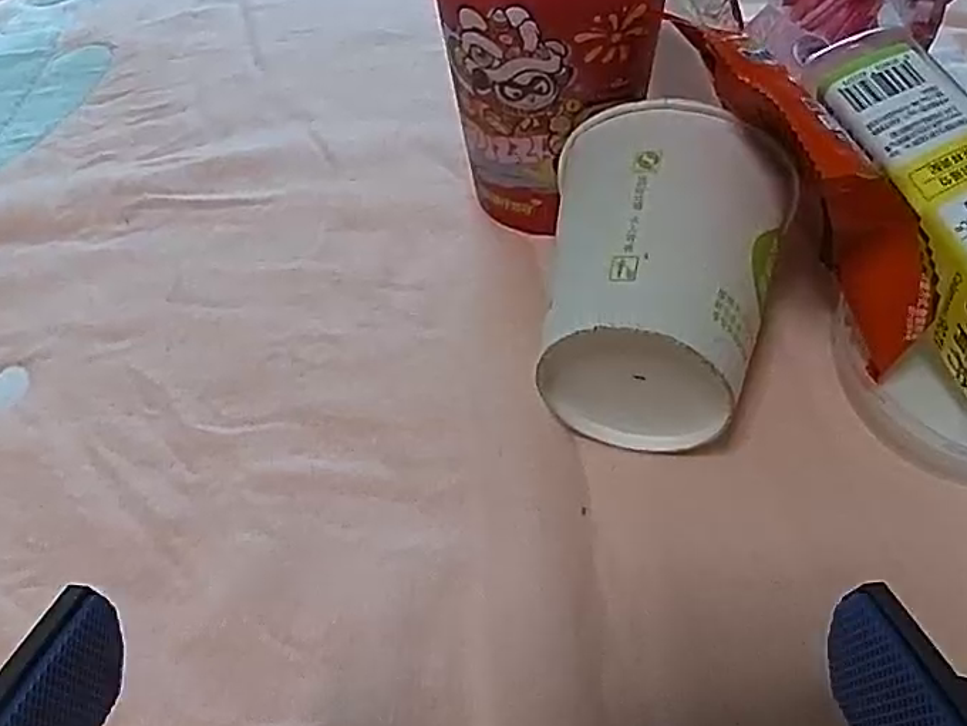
The object referred to as the white paper cup near (679, 204) is roughly 10.0 cm long.
Edge to edge, the white paper cup near (679, 204) spans 5.6 cm.
Between the white paper cup near (679, 204) and the red cup near (552, 23), the distance is 6.3 cm.
